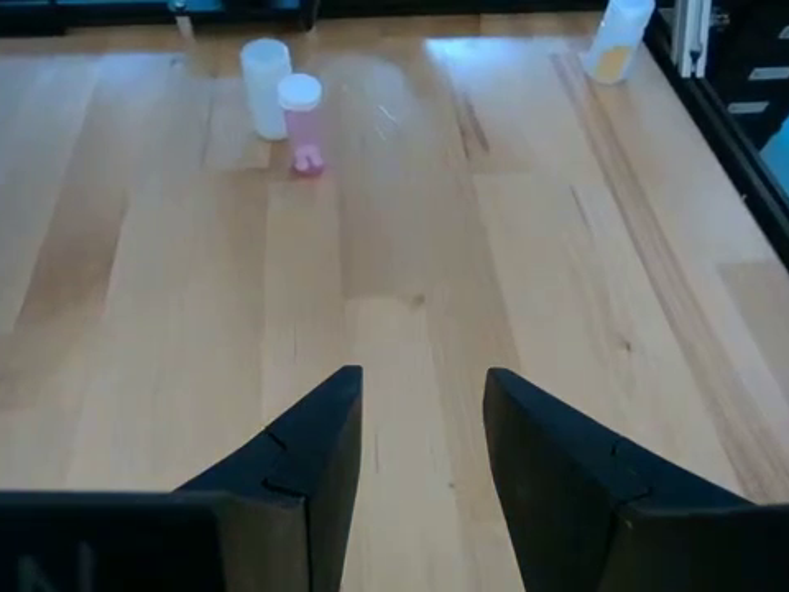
how far left right up down to get on the white bottle seen at [265, 51]
a. right by 85 millimeters, then down by 91 millimeters
b. left by 85 millimeters, then down by 91 millimeters
c. right by 85 millimeters, then up by 91 millimeters
d. left by 85 millimeters, then up by 91 millimeters
-> d
Along the approach axis only, how far from the fingertips to the white bottle seen at [265, 51]?
a. 284 millimeters
b. 182 millimeters
c. 442 millimeters
d. 117 millimeters
-> a
